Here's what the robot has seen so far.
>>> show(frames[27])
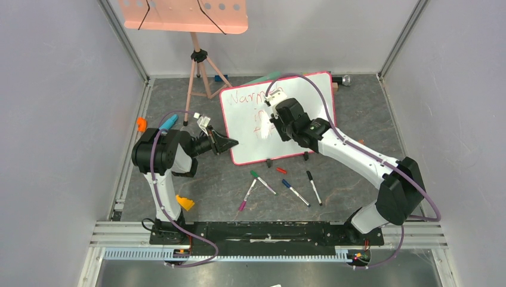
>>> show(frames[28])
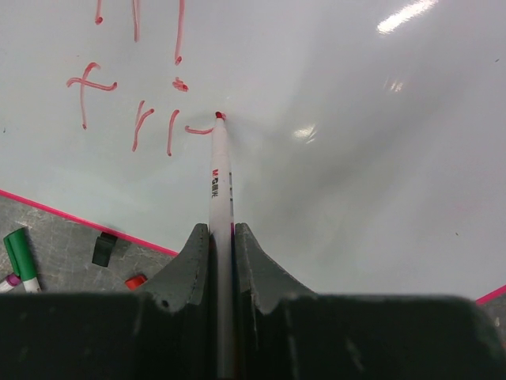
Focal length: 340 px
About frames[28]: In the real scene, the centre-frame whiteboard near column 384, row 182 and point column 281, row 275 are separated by 13.4 centimeters, point to point.
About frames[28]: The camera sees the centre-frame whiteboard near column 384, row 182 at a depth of 20.1 centimeters.
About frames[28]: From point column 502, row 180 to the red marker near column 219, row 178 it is 15.5 centimeters.
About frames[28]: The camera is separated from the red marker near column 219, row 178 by 14.9 centimeters.
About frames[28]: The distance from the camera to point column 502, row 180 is 19.3 centimeters.
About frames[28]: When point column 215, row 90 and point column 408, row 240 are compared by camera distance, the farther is point column 408, row 240.
